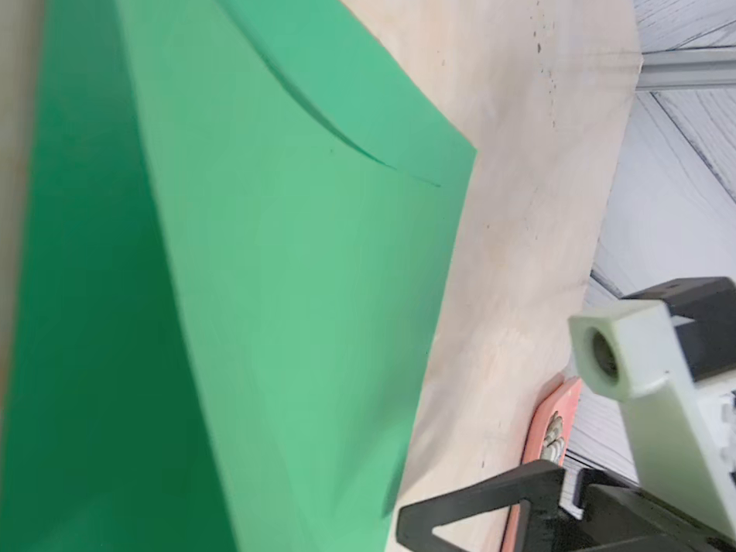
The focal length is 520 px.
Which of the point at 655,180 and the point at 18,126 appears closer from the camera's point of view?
the point at 18,126

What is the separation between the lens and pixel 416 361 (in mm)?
228

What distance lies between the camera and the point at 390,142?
0.166 metres

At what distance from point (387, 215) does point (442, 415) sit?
14.4cm

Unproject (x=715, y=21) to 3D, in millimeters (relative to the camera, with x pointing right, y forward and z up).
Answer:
(319, 591, 222)

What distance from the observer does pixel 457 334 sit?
10.87 inches

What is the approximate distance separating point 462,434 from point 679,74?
1.683ft

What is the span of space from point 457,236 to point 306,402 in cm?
12.2

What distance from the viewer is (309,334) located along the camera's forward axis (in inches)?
5.57

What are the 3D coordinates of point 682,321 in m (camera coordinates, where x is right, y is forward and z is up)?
(0.097, 0.187, -0.015)

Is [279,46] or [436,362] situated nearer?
[279,46]

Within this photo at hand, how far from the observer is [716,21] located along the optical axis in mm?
591

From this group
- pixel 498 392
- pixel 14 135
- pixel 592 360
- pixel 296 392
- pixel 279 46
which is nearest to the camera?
pixel 14 135

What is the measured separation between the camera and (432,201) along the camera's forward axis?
0.206 metres

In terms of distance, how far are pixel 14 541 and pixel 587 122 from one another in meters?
0.460

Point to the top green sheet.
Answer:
(241, 332)

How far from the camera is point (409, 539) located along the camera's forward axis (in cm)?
21.1

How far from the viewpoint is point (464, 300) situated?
273 mm
